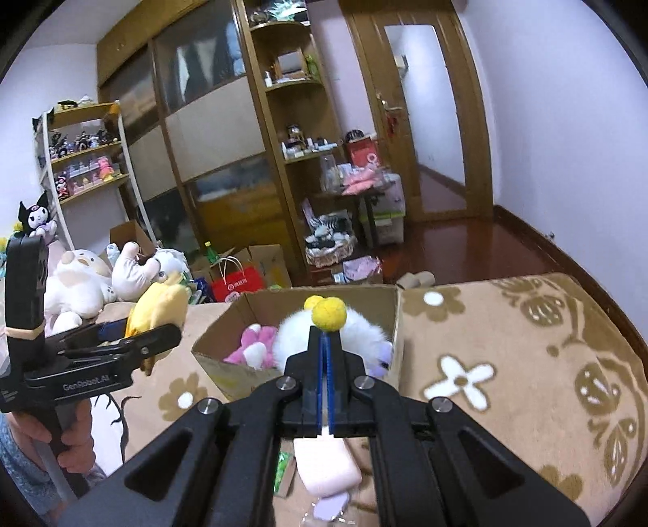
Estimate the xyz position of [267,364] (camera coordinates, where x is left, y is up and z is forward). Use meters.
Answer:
(0.082, -0.142, 0.349)

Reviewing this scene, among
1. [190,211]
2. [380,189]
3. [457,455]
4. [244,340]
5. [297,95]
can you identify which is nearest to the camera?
[457,455]

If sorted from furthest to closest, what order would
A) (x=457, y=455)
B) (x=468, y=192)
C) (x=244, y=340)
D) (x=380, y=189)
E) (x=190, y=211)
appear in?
1. (x=468, y=192)
2. (x=190, y=211)
3. (x=380, y=189)
4. (x=244, y=340)
5. (x=457, y=455)

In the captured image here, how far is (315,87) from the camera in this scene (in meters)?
1.200

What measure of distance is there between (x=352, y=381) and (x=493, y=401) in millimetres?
262

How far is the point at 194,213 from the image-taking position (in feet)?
4.908

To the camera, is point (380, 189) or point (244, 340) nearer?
point (244, 340)

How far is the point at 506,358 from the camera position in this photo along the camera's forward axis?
255mm

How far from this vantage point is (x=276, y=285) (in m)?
1.305

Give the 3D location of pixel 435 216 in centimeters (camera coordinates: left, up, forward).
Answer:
(-90.7, 42.9, 185.3)

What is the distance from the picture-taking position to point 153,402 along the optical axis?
1.088 feet

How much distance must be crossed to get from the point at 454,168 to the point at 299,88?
130.3 cm

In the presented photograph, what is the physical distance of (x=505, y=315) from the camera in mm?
320

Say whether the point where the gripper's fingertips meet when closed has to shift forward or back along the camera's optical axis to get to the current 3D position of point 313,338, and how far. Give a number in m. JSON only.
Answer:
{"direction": "back", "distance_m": 0.022}

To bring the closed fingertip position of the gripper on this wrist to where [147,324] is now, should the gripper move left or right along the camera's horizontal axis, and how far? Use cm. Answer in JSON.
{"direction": "left", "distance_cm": 13.8}

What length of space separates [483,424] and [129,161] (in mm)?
2133

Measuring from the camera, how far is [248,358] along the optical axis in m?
0.332

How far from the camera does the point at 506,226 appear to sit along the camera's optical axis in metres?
1.555

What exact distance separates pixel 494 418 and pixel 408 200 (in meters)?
1.827

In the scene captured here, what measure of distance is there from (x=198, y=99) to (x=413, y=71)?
1.517 metres

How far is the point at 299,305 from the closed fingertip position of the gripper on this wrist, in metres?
0.239

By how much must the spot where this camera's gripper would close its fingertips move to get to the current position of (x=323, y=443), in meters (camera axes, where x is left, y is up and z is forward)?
(0.000, -0.135, 0.073)

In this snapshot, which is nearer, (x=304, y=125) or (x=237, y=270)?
(x=237, y=270)

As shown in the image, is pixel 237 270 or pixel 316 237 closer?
pixel 237 270

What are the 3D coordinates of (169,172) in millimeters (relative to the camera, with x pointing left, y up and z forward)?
(1021, 644, 1349)

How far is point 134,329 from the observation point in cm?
16.3

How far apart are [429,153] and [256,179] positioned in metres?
1.297
